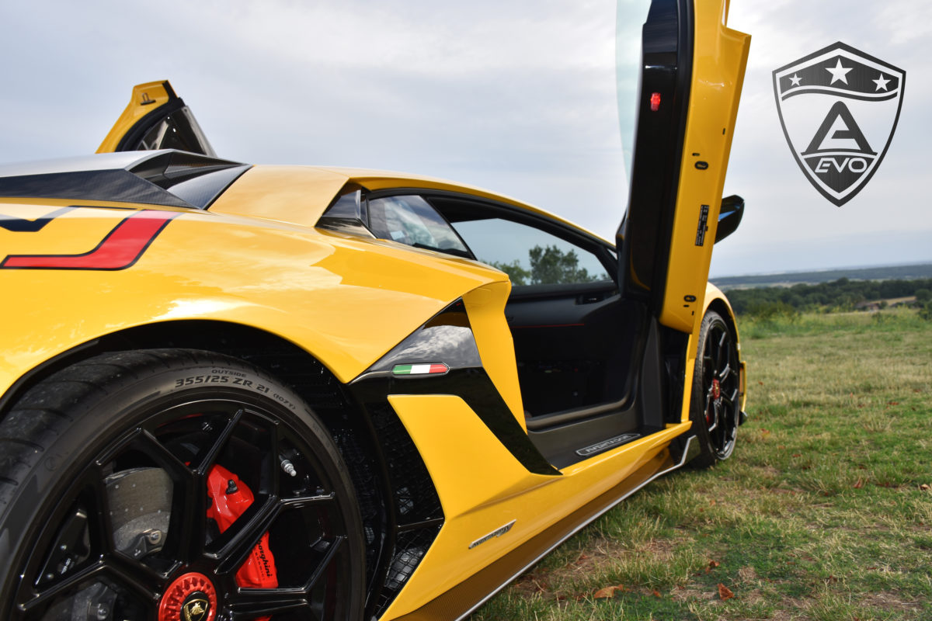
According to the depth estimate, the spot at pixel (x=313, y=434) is 4.6 ft from the camera.
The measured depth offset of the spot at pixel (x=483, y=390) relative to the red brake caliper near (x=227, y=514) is 1.0 ft.
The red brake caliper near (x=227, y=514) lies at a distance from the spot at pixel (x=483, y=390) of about 1.9 ft.
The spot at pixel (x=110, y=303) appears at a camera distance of 4.0 ft.
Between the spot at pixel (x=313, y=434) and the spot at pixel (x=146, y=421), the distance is 1.0 ft.
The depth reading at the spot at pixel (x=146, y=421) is 4.0 ft.
